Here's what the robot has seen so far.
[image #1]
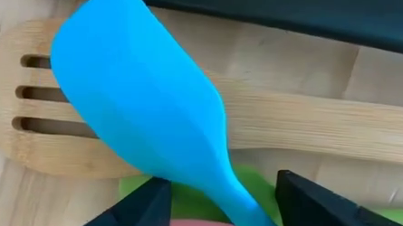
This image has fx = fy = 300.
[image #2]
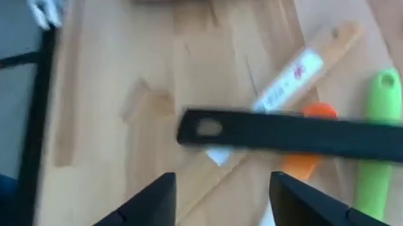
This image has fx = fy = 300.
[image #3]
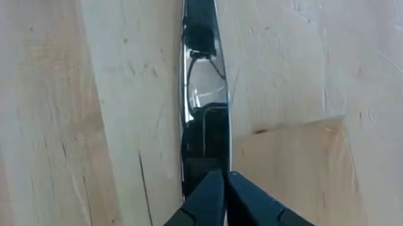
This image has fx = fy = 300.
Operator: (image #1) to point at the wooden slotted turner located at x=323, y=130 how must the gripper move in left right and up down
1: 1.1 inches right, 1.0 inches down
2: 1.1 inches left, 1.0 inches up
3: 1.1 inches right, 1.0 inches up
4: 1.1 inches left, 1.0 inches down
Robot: 3
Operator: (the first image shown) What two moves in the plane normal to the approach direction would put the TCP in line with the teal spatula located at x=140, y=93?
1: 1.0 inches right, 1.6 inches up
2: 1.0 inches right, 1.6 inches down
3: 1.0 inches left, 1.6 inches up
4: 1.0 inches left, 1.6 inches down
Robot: 3
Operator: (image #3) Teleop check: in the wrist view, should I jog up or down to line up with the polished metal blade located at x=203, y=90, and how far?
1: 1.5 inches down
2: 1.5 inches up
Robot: 2
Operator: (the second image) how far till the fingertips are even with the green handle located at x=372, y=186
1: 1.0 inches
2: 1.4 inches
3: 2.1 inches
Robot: 2
